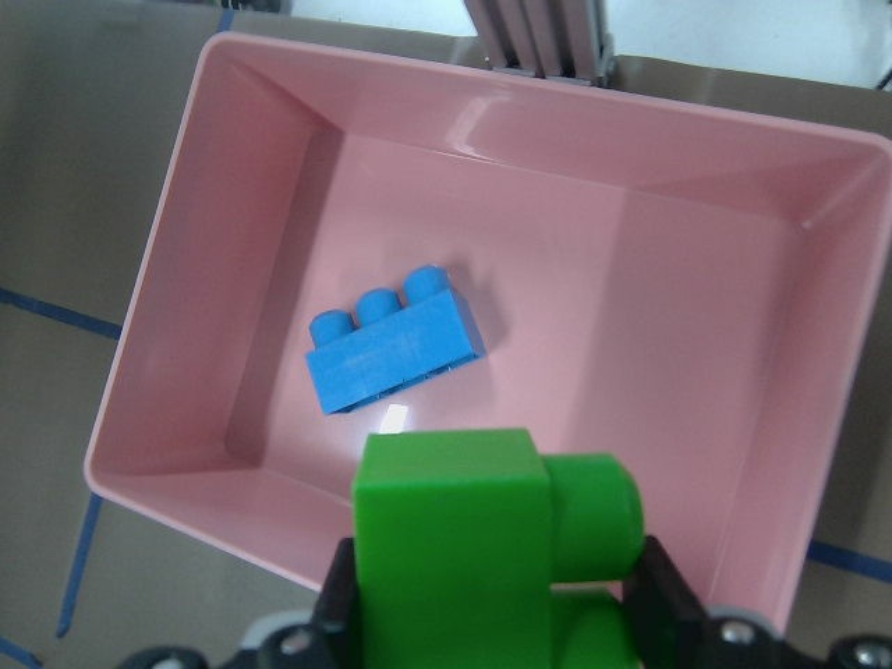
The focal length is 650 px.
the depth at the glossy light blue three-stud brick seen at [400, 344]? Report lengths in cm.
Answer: 33.8cm.
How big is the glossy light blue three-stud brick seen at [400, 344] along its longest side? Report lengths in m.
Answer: 0.092m.
